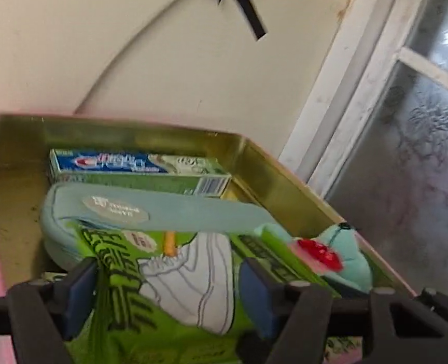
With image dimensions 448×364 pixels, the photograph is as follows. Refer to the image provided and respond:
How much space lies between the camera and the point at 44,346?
0.066 meters

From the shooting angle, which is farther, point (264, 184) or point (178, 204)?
point (264, 184)

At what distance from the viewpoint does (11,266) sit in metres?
0.249

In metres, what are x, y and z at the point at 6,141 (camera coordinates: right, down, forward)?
(-0.202, -0.038, 0.319)

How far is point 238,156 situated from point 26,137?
0.254 metres

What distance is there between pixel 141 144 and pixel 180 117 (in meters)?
0.080

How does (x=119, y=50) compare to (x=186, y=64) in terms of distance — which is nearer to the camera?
(x=119, y=50)

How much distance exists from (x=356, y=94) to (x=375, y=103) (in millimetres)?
35

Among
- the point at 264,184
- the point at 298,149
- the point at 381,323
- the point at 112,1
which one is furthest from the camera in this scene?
the point at 298,149

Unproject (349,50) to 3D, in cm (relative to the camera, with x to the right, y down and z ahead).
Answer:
(19.3, -19.5, 54.0)

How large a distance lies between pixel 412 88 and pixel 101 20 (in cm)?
44.5

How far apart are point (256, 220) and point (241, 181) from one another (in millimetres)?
141

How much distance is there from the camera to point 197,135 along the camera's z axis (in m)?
0.444

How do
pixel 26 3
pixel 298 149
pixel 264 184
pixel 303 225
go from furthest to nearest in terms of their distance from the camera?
pixel 298 149 → pixel 264 184 → pixel 303 225 → pixel 26 3

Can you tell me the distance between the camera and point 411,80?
52.3cm

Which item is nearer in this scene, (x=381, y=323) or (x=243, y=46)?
(x=381, y=323)

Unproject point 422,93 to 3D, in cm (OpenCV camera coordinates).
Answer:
(29.9, -12.8, 51.1)

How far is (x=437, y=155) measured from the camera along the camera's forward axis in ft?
1.648

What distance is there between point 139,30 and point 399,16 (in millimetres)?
397

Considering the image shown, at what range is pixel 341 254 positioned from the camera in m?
0.290

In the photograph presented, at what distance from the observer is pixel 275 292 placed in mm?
106

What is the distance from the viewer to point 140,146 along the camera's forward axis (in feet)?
1.344

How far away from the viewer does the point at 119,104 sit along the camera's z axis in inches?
15.86
